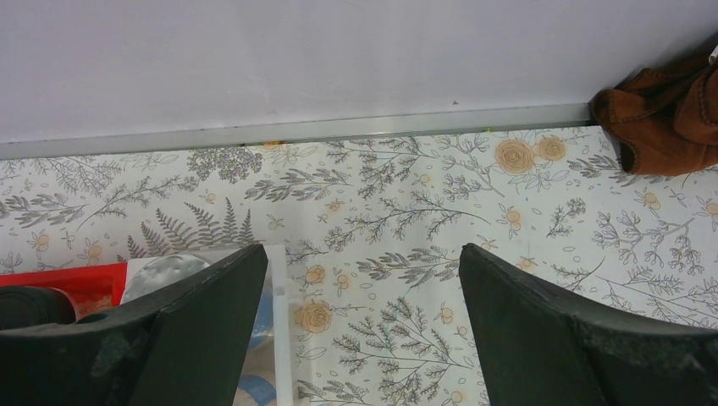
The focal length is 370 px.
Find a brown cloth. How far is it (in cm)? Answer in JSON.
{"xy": [656, 112], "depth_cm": 36.1}
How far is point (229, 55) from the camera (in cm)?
30.9
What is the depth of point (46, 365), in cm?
4.9
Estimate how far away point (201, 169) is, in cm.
38.8
